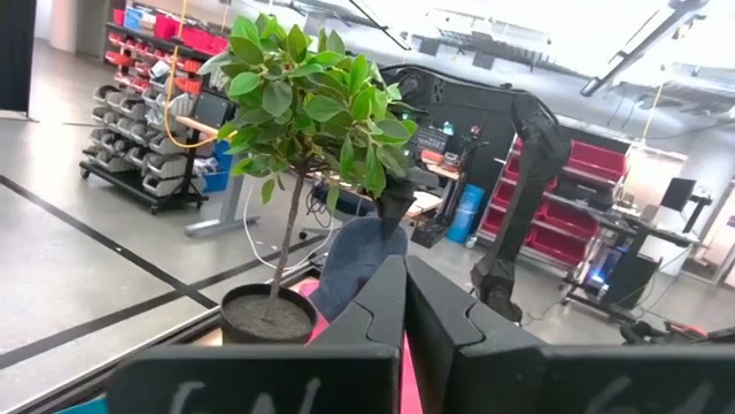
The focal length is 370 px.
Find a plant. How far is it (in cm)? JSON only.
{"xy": [315, 125], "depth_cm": 34.9}
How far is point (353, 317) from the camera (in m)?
0.068
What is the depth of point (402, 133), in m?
0.380
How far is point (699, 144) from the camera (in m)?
4.036
